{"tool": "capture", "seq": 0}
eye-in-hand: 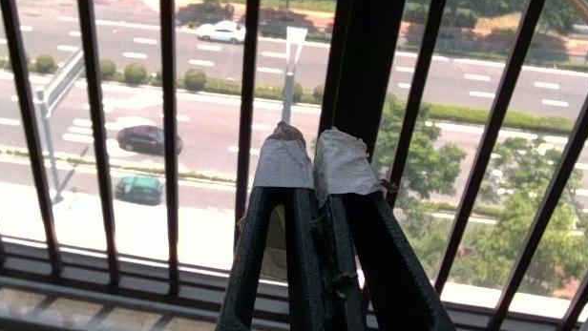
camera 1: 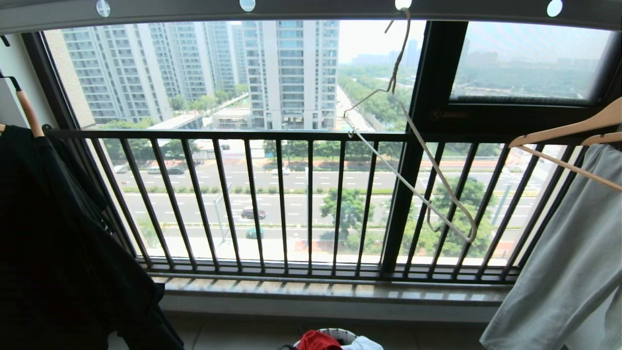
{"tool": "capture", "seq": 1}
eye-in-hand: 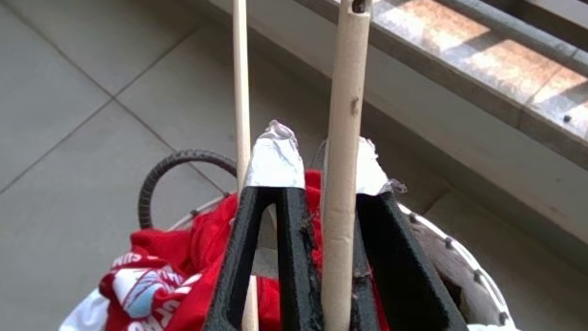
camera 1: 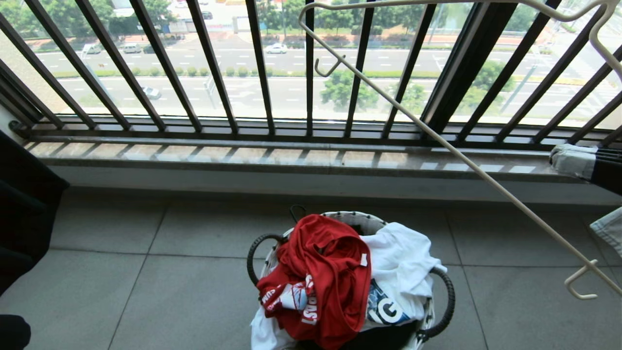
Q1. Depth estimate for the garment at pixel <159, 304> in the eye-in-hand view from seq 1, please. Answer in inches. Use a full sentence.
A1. The range from the camera to the garment at pixel <159, 304> in the eye-in-hand view from seq 1 is 18.5 inches.

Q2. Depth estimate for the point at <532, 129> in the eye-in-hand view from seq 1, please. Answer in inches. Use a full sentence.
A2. The camera sees the point at <532, 129> in the eye-in-hand view from seq 1 at a depth of 27.2 inches.

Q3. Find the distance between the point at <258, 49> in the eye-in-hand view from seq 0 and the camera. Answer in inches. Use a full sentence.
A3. The depth of the point at <258, 49> in the eye-in-hand view from seq 0 is 37.1 inches.

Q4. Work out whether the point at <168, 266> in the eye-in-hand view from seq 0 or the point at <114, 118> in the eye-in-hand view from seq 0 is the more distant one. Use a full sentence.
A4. From the camera's viewpoint, the farther of the point at <168, 266> in the eye-in-hand view from seq 0 and the point at <114, 118> in the eye-in-hand view from seq 0 is the point at <168, 266> in the eye-in-hand view from seq 0.

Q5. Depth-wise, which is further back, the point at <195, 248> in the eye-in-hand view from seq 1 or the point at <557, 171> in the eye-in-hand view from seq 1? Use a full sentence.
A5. Between the point at <195, 248> in the eye-in-hand view from seq 1 and the point at <557, 171> in the eye-in-hand view from seq 1, the object deeper in the scene is the point at <557, 171> in the eye-in-hand view from seq 1.

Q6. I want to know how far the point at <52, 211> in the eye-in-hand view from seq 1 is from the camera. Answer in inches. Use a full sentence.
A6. The camera is separated from the point at <52, 211> in the eye-in-hand view from seq 1 by 41.7 inches.

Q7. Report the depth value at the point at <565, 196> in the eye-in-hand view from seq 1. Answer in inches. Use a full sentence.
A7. Seen from the camera, the point at <565, 196> in the eye-in-hand view from seq 1 lies at a depth of 29.3 inches.

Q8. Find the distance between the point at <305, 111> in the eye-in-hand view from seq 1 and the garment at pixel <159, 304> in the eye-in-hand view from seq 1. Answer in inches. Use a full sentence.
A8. The straight-line distance between the point at <305, 111> in the eye-in-hand view from seq 1 and the garment at pixel <159, 304> in the eye-in-hand view from seq 1 is 25.0 inches.

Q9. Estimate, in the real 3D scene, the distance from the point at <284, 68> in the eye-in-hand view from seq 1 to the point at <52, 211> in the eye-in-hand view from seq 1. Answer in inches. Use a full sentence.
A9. The distance of the point at <284, 68> in the eye-in-hand view from seq 1 from the point at <52, 211> in the eye-in-hand view from seq 1 is about 18.8 inches.

